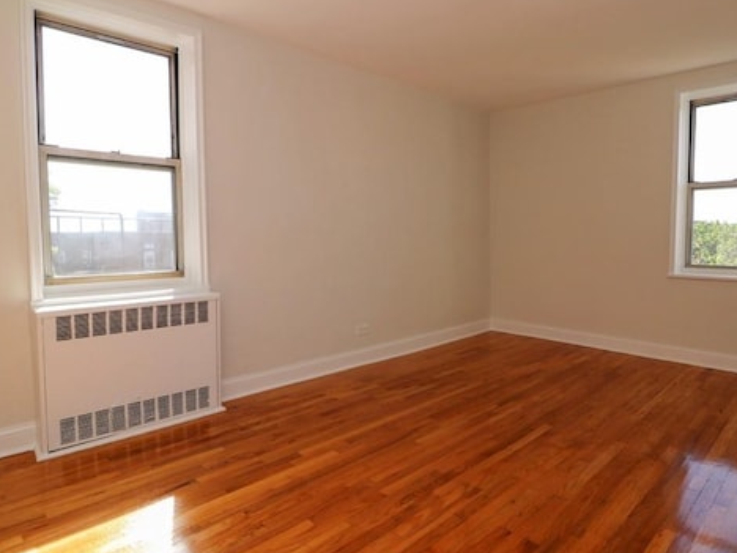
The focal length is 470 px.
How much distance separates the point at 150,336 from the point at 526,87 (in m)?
3.99

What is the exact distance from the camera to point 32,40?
9.17ft

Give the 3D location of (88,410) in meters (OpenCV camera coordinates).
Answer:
(-1.57, 0.76, 2.87)

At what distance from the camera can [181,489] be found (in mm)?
2373

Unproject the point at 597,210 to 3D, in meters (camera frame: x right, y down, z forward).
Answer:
(2.40, -0.69, 4.73)

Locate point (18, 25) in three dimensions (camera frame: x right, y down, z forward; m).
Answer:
(-1.88, -1.36, 2.75)

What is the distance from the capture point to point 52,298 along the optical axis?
2952 mm

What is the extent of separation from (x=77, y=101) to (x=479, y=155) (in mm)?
3986

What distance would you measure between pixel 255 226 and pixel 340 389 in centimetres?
142

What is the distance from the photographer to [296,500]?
2.22 m

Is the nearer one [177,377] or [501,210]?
[177,377]

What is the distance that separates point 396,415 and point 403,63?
2.92 m

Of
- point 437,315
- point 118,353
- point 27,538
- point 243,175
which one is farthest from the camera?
point 437,315

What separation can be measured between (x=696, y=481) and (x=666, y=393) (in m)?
1.38

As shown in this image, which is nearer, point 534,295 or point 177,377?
point 177,377

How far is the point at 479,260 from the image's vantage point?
5649mm

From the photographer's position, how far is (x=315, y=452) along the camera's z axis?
2680mm

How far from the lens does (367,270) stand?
4.51 m

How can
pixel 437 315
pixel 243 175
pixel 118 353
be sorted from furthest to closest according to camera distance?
1. pixel 437 315
2. pixel 243 175
3. pixel 118 353

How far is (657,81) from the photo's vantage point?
13.7ft

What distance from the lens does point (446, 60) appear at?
395 cm

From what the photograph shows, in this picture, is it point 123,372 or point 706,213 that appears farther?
point 706,213

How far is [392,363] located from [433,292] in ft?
3.40
